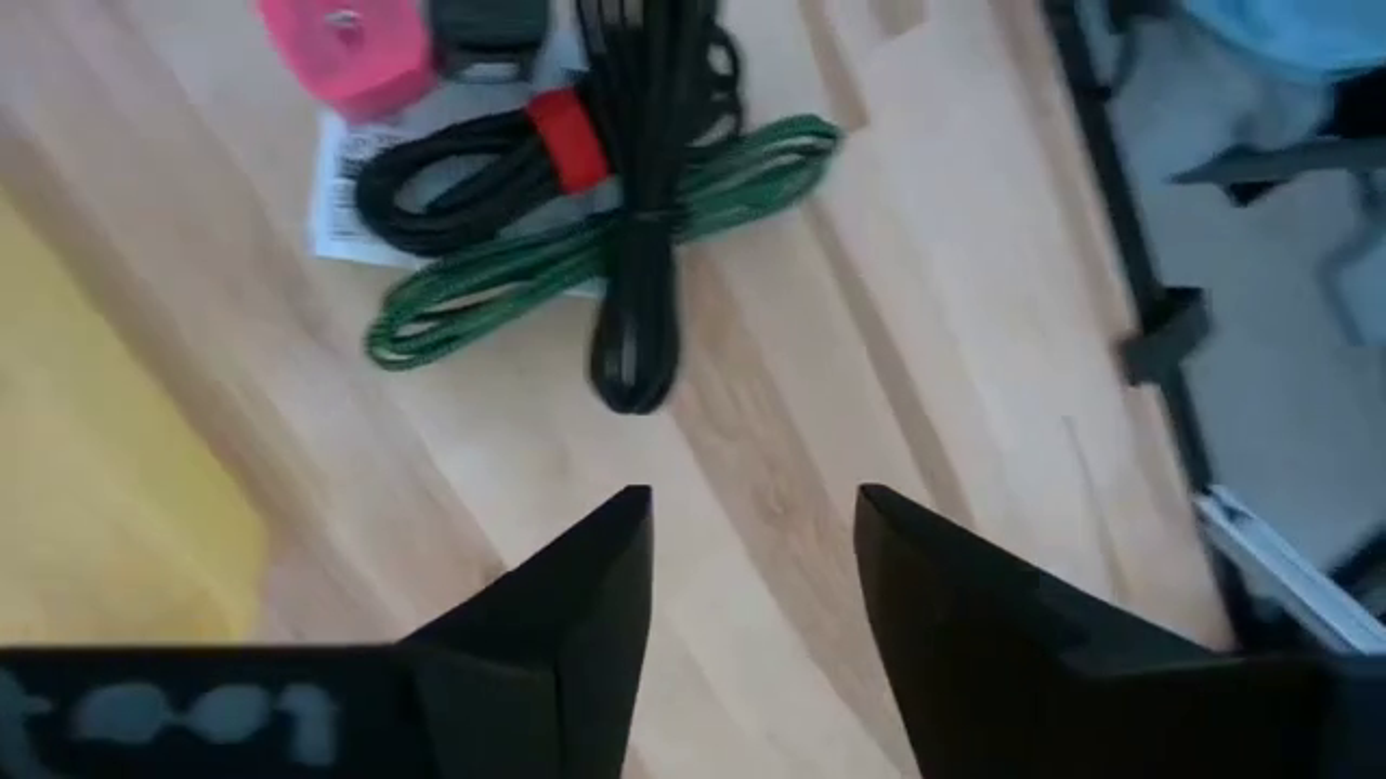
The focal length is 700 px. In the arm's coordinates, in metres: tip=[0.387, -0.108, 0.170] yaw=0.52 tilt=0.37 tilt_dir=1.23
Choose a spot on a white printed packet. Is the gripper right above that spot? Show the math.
White printed packet: pixel (347, 178)
Where the gripper would land: (625, 414)
Offset right in the image ≈ -0.081 m
Offset up in the image ≈ 0.073 m
Image right, in the arm's axes = (cos(yaw), sin(yaw)) = (cos(0.52), sin(0.52)) = (0.868, 0.497)
Image up, in the arm's axes = (-sin(yaw), cos(yaw)) = (-0.497, 0.868)
Move = offset right × image right + offset up × image up = -0.081 × (0.868, 0.497) + 0.073 × (-0.497, 0.868) = (-0.107, 0.023) m
Goal = tip + move = (0.387, -0.108) + (-0.107, 0.023) = (0.280, -0.085) m
Length of the move = √((-0.107)² + 0.023²) = 0.109 m
Lined up (within 0.02 m)? 0.109 ≥ 0.02, so no
